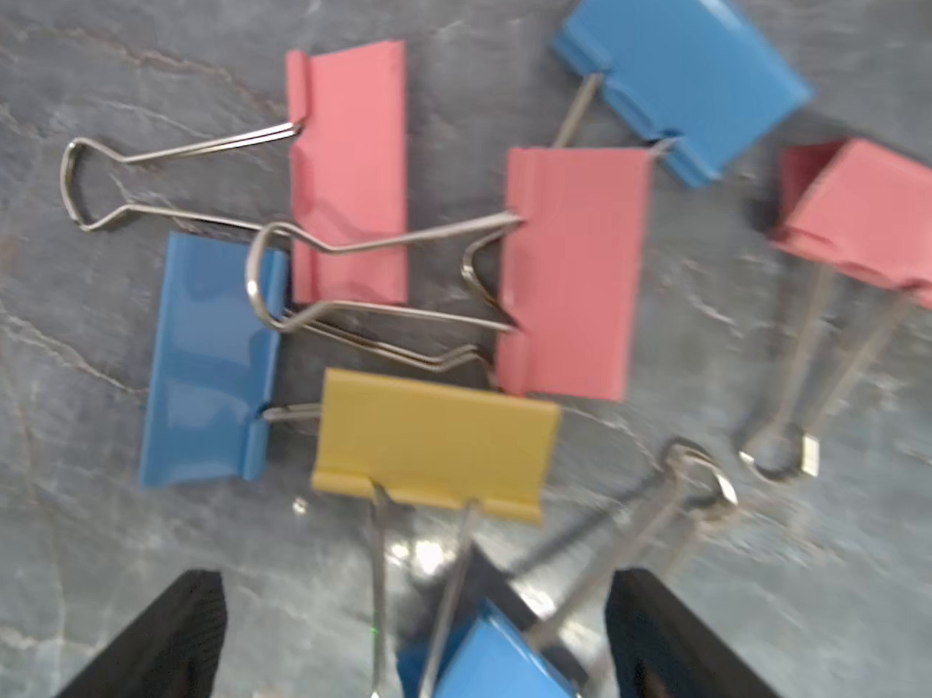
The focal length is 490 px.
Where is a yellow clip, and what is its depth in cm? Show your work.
Location: (452, 446)
Edges: (319, 429), (550, 462)
Span in pixels = √((550 − 319)² + (462 − 429)²) = 233 px
Physical span ≈ 5.1 cm
Depth = focal length × physical span ÷ span in pixels = 490 × 5.1 ÷ 233 = 10.7 cm
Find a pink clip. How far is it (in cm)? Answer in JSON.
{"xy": [876, 215], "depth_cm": 11.7}
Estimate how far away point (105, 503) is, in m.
0.12
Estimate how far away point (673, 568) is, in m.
0.14
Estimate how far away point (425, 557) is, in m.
0.13
